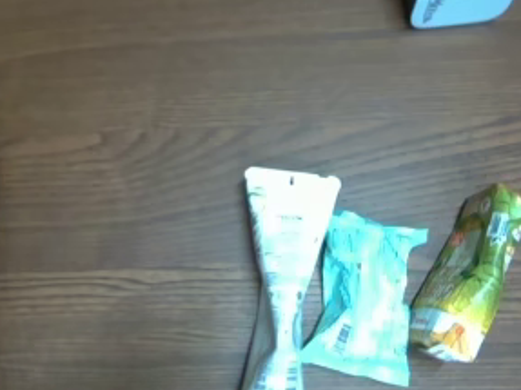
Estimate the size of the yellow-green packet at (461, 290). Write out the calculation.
Physical size ≈ 13.7 cm
Edges: (432, 355), (509, 189)
Size in the image = sqrt((509 - 432)^2 + (355 - 189)^2) = 183 px
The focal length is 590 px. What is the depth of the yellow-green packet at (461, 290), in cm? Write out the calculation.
Depth = focal length * physical size / size in the image = 590 * 13.7 / 183 = 44.2 cm
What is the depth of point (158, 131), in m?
0.529
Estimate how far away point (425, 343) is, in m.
0.425
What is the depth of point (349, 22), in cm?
55.1
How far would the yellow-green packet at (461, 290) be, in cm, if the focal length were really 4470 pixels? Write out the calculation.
Depth = focal length * physical size / size in the image = 4470 * 13.7 / 183 = 334.6 cm
